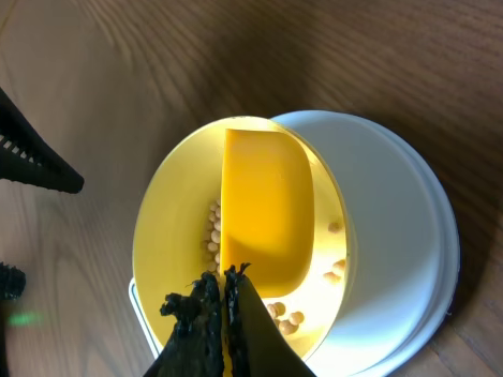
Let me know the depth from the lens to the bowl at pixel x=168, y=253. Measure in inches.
7.8
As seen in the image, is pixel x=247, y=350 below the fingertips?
yes
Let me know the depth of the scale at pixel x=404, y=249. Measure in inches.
5.9
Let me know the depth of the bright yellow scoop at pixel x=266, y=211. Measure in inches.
4.5
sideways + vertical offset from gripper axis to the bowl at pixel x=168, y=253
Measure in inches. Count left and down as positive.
1.0, 1.9
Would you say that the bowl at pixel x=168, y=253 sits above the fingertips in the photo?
yes
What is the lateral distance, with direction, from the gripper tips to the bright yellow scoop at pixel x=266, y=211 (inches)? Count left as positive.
-0.7
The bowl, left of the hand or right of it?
left
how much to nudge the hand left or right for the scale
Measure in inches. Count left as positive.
-3.3
